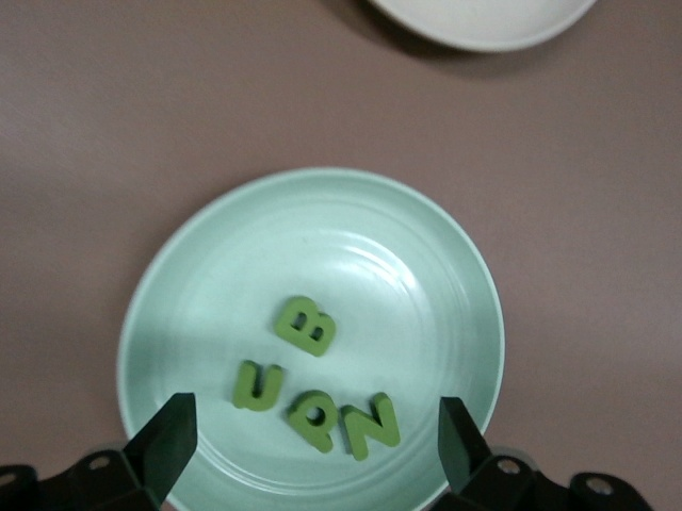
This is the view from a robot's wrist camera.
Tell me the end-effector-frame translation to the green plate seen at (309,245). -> 0.008 metres to the left; 0.065 metres up; 0.062 metres forward
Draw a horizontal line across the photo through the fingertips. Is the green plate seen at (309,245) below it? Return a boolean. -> False
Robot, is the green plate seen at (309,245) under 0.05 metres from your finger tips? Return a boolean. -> False
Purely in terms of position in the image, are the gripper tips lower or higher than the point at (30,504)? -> Higher
